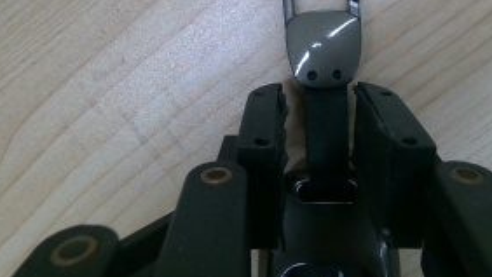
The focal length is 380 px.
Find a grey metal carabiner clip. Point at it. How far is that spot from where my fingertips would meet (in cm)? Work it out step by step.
Where the fingertips would meet: pixel (313, 119), depth: about 11.4 cm
Grey metal carabiner clip: pixel (323, 32), depth: about 8.7 cm
Forward = object depth - fingertip depth = 8.7 - 11.4 = -2.7 cm
Right of the fingertips: about 0.0 cm
Down from the fingertips: about -2.2 cm
Total distance = sqrt(forward^2 + right^2 + down^2) = sqrt((-2.7)^2 + 0.0^2 + (-2.2)^2) = 3.5 cm
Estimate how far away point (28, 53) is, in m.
0.120
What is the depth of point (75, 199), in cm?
12.8
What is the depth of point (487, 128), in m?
0.113
